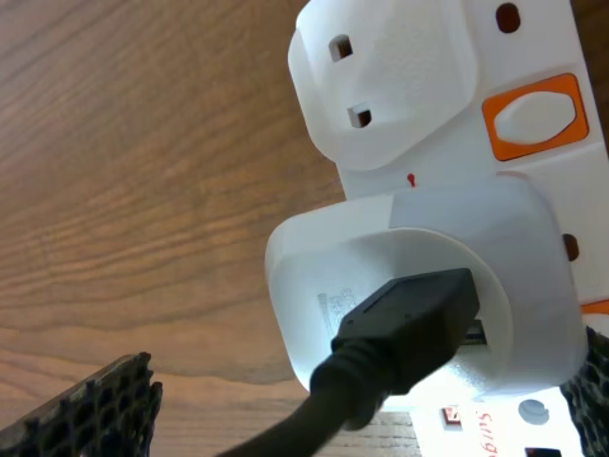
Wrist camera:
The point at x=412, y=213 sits three inches from the camera.
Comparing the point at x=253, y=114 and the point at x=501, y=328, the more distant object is the point at x=253, y=114.
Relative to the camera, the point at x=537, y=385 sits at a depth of three inches.
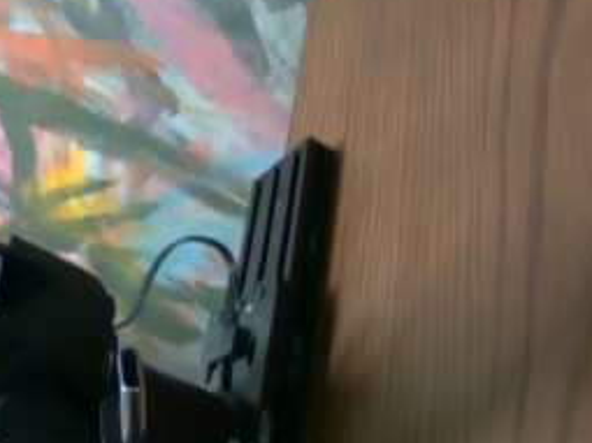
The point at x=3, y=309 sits eleven inches from the camera.
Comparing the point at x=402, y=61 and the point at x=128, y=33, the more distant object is the point at x=128, y=33.
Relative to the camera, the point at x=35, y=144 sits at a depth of forty-three inches.
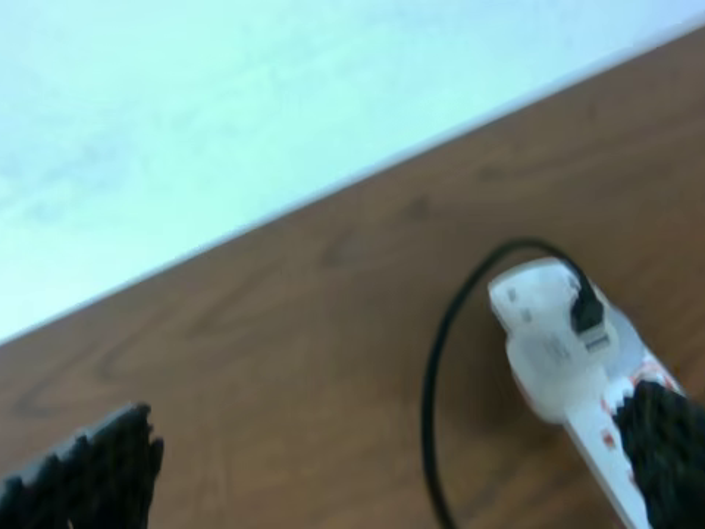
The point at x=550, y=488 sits eleven inches from the camera.
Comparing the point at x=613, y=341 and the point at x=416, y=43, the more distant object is the point at x=416, y=43.
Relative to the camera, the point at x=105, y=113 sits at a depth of sixteen inches.
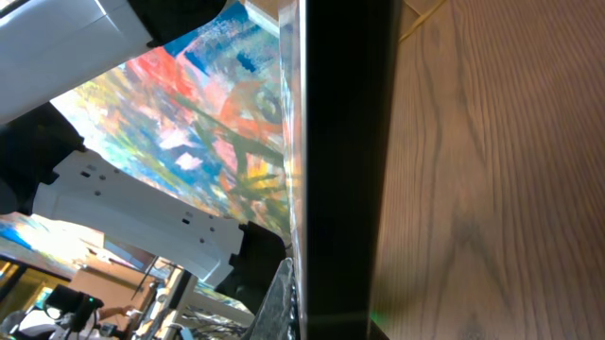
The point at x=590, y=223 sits nine inches from the camera.
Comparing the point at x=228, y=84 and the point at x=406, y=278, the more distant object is the point at x=228, y=84.
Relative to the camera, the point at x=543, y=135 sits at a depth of eleven inches.
